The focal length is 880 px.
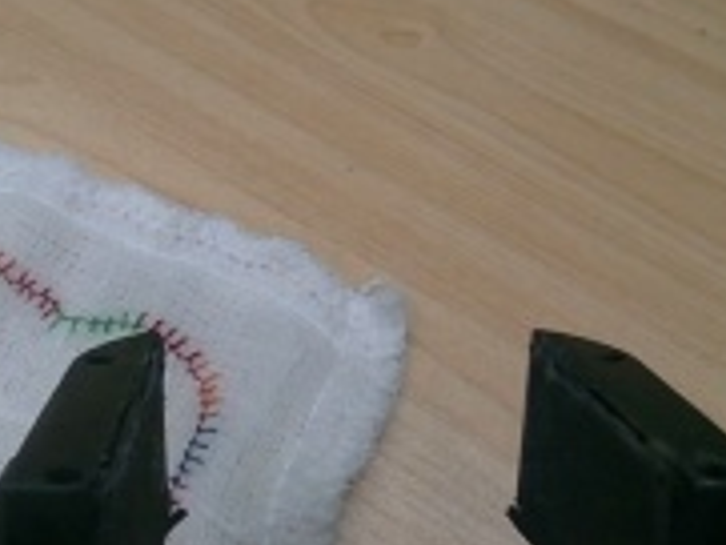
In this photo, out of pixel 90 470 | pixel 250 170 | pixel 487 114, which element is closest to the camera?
pixel 90 470

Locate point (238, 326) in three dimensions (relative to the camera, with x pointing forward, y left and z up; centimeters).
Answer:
(15.9, 2.3, -1.0)

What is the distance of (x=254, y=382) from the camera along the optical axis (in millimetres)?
153

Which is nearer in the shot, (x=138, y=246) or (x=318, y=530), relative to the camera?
(x=318, y=530)

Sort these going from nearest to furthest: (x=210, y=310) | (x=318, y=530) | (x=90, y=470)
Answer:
(x=90, y=470) → (x=318, y=530) → (x=210, y=310)

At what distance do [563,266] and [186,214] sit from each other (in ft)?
0.249

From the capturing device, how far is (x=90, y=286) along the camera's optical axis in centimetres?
15.9

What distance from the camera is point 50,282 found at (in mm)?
157

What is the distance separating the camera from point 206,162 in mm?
180

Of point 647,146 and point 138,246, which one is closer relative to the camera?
point 138,246

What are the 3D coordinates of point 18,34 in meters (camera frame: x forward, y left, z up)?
(0.193, 0.078, 0.054)

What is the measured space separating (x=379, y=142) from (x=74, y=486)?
0.138 m

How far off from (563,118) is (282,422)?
0.332ft

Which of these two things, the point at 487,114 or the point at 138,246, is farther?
the point at 487,114

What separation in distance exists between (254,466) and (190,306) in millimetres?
34

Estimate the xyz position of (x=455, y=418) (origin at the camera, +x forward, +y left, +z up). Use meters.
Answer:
(0.156, -0.016, -0.026)

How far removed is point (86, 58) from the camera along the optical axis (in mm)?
192

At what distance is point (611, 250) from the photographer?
185 mm

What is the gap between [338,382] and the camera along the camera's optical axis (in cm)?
15.6

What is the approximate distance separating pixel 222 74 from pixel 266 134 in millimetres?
20

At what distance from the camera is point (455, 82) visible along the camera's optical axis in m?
0.207

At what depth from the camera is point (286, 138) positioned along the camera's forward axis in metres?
0.188
